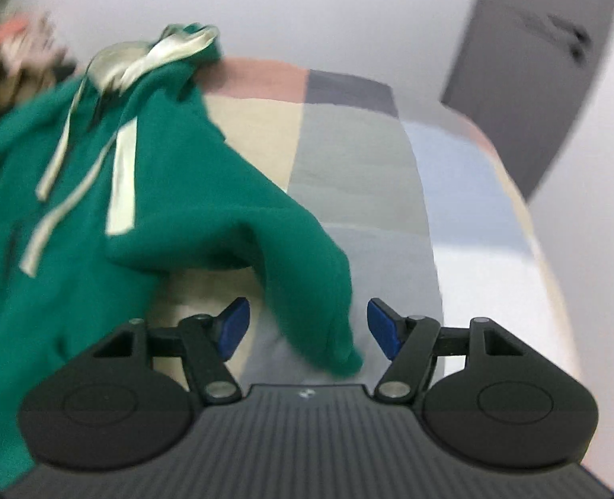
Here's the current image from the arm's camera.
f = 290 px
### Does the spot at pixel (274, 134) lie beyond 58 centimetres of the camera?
no

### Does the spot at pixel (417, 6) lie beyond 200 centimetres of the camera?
no

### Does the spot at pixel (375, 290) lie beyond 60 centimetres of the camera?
no

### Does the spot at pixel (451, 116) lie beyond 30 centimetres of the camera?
yes

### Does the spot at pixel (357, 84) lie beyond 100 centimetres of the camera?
no

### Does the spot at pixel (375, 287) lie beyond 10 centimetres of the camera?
yes

